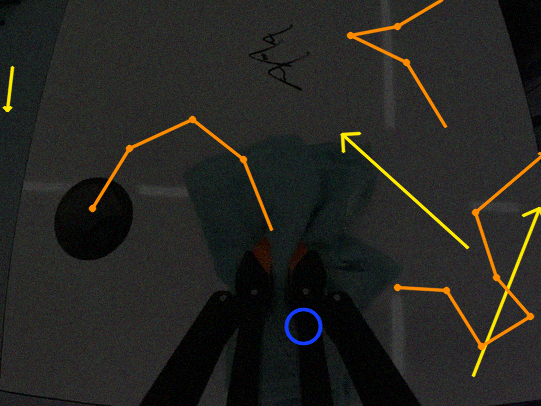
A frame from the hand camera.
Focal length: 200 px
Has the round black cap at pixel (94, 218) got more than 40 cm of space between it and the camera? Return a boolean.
false
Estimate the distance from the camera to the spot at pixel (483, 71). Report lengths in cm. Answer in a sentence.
I'd say 24 cm.
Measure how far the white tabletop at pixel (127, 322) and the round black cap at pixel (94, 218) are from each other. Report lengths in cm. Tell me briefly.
About 12 cm apart.
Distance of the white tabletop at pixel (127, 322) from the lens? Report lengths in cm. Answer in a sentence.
Its depth is about 20 cm.
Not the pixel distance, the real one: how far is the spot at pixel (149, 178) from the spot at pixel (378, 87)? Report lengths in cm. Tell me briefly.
Around 28 cm.
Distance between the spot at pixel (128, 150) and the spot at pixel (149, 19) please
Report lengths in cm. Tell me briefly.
Best guess: 18 cm.
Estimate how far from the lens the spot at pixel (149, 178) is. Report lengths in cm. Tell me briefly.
Maybe 22 cm.
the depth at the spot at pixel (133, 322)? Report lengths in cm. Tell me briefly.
20 cm or so.
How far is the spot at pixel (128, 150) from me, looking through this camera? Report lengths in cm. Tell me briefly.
Close to 23 cm.
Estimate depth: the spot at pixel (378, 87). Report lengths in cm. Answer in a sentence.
That's 24 cm.
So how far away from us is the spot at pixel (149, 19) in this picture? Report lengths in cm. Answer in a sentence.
The spot at pixel (149, 19) sits about 25 cm away.
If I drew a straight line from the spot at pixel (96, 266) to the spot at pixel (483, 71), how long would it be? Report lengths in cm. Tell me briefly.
Approximately 50 cm.
